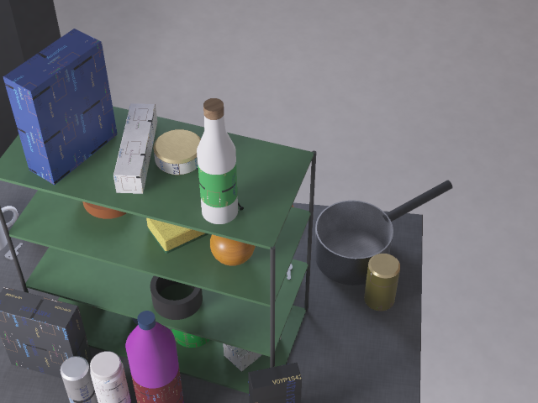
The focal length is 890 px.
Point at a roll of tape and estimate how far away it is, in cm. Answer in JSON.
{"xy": [174, 306], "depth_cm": 167.5}
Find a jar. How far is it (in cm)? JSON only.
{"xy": [109, 379], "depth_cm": 164.9}
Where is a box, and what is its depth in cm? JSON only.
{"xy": [62, 105], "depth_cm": 144.3}
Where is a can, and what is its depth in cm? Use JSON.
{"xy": [176, 152], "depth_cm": 152.3}
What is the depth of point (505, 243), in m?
3.143
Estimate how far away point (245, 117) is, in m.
3.600
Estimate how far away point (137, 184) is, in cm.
148.8
